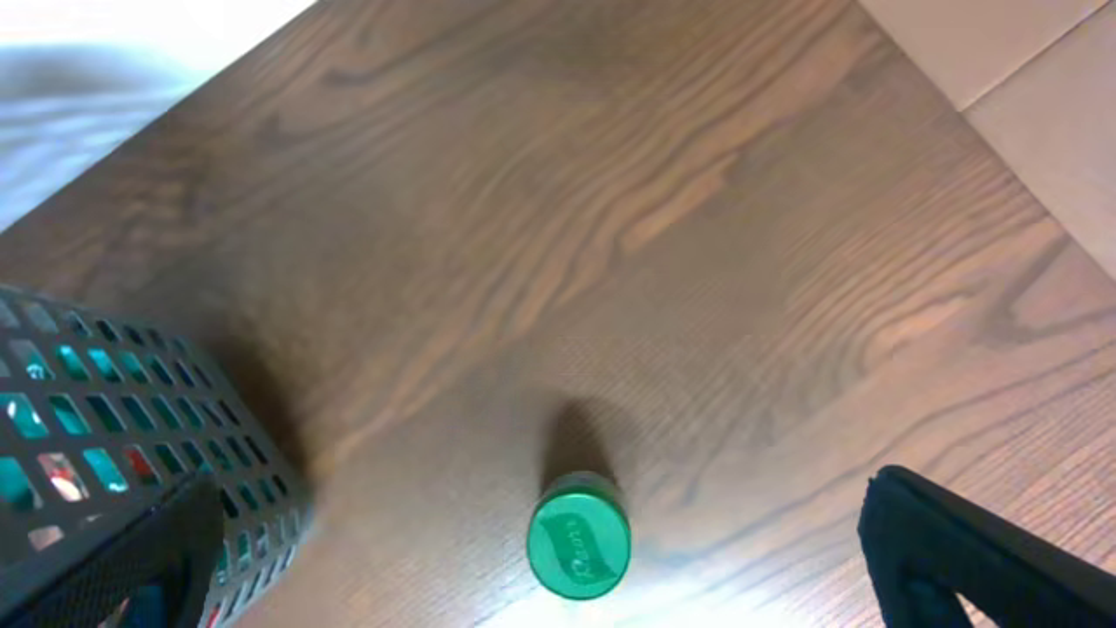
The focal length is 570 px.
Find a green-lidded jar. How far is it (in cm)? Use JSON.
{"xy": [579, 534], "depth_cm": 35.2}
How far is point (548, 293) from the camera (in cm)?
45.5
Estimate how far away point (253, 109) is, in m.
0.498
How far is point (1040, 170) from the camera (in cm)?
41.0
